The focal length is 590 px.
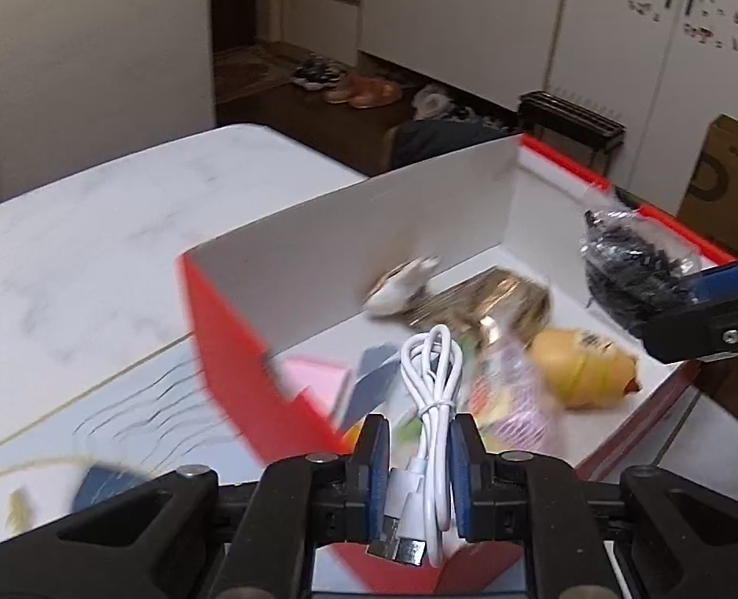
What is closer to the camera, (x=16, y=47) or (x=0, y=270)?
(x=0, y=270)

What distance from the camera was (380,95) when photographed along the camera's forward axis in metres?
2.475

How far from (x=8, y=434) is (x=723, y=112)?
6.195ft

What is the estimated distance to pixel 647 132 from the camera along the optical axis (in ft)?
5.691

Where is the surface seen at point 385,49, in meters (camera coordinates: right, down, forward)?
(0.060, -1.114, 2.463)

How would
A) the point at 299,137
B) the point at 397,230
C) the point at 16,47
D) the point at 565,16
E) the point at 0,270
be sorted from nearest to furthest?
the point at 397,230 → the point at 0,270 → the point at 16,47 → the point at 565,16 → the point at 299,137

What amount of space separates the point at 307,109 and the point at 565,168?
2247 mm

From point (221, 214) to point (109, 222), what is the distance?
0.352 feet

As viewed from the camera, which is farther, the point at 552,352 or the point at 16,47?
the point at 16,47

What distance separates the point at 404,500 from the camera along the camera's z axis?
5.55 inches

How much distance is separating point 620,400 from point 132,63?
1195 millimetres

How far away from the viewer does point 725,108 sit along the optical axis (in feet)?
4.894

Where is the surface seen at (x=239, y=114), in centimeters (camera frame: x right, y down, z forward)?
(-57.0, -79.4, 242.3)

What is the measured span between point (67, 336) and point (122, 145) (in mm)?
985

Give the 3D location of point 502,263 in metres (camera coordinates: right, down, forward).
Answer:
(0.111, -0.030, 0.482)

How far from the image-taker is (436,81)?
8.056ft

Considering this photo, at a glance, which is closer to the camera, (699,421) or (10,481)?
(10,481)

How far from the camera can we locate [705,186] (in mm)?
1515

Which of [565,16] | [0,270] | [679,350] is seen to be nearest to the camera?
[679,350]

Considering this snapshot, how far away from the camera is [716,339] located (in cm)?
16.7

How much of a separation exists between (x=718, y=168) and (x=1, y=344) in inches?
68.19

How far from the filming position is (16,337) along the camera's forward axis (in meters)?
0.388

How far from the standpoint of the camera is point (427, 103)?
2389 mm
